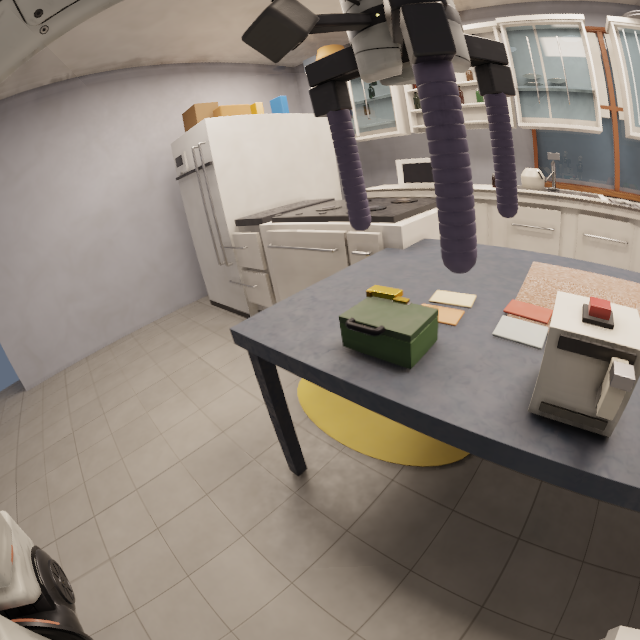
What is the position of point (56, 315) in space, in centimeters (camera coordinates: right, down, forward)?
(-271.9, -4.6, 245.6)

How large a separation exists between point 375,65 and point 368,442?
1485mm

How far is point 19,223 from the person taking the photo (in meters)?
1.962

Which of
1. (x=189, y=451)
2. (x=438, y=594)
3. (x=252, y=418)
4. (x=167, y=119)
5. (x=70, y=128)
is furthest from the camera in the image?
(x=167, y=119)

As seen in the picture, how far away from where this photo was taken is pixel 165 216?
3.140 m

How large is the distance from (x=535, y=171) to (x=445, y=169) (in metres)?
2.773

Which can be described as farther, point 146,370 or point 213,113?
point 213,113

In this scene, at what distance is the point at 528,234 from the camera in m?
1.982

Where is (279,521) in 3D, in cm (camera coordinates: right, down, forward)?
(-16.6, 82.5, 110.2)

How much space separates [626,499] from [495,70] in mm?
624

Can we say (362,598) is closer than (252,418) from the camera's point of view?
Yes

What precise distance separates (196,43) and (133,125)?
1.134 metres

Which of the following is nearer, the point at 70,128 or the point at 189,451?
the point at 189,451

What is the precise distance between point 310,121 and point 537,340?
3.093 metres

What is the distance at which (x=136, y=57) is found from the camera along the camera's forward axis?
2080 millimetres

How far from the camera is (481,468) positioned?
1.144m

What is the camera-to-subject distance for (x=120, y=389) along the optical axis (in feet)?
7.009

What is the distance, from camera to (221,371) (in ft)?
7.171

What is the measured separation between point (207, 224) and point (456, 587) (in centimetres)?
309.8

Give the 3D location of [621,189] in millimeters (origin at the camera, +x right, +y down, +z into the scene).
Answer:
(2882, -1247, 1834)

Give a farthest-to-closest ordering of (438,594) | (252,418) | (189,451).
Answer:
(252,418), (189,451), (438,594)

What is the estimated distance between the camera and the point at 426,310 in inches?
28.11

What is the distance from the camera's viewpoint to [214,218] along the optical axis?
246.7cm
